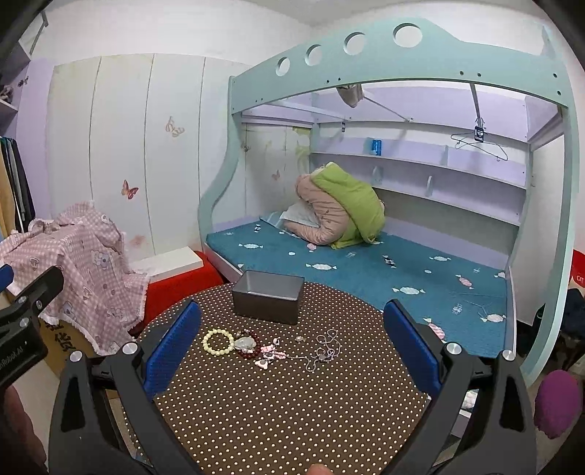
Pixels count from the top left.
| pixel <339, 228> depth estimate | 145.8 cm |
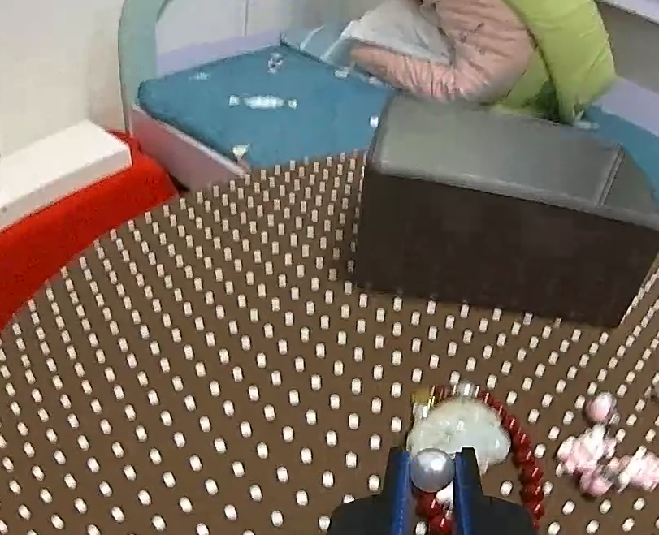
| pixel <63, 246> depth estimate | 100.8 cm |
